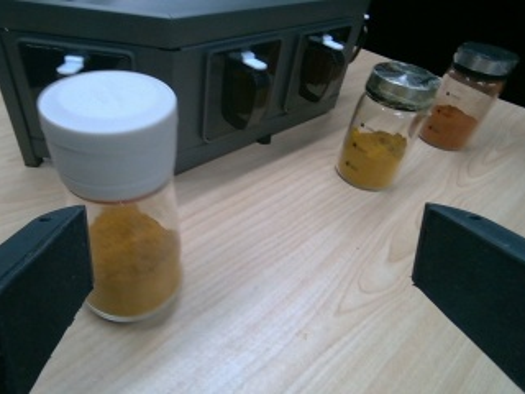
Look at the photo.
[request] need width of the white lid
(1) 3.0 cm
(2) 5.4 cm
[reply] 2
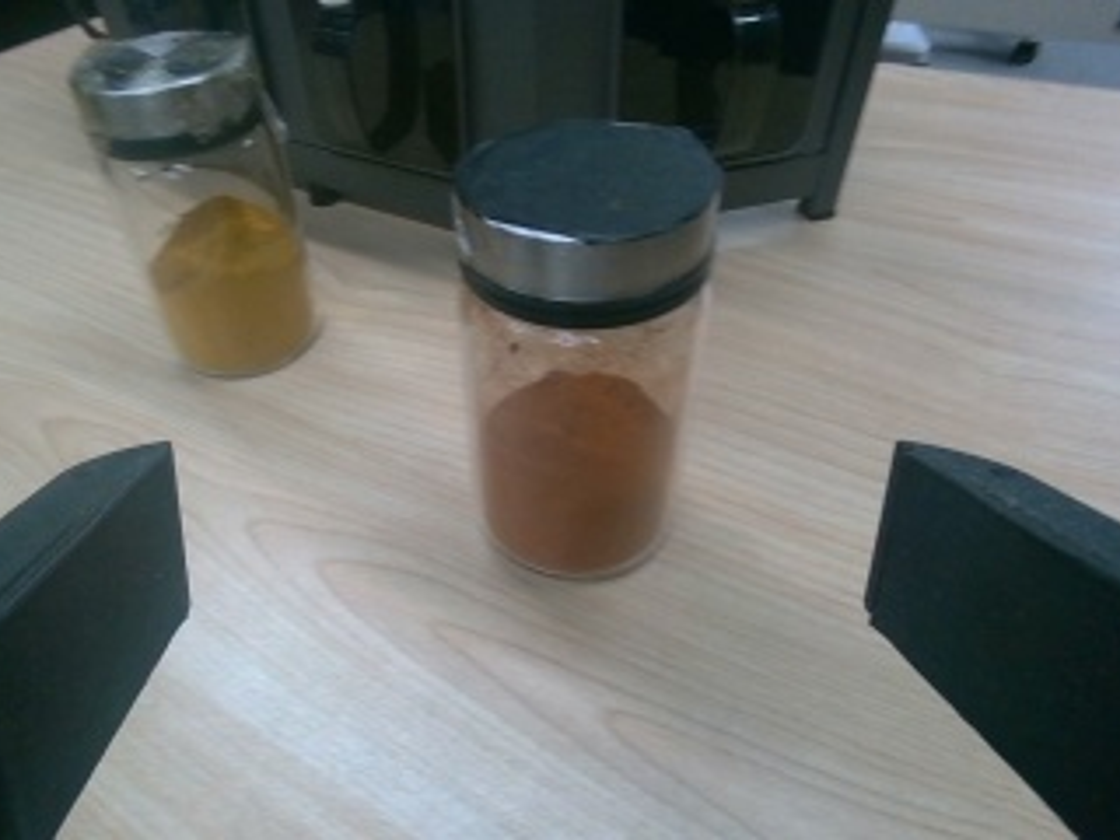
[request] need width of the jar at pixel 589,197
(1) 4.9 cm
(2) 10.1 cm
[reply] 1
